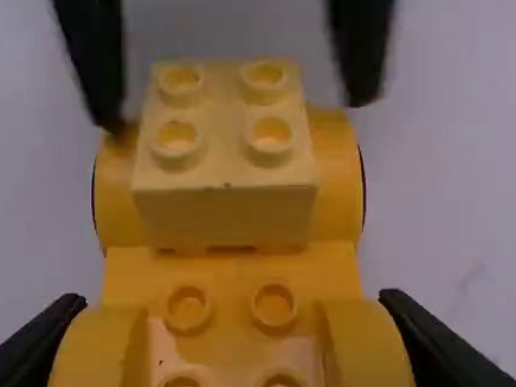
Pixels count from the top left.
Input: Set the gripper width for the pale brick: how wide is it?
Output: 1.3 inches
Input: From where this photo was taken, how far away is the pale brick?
Output: 3.2 inches
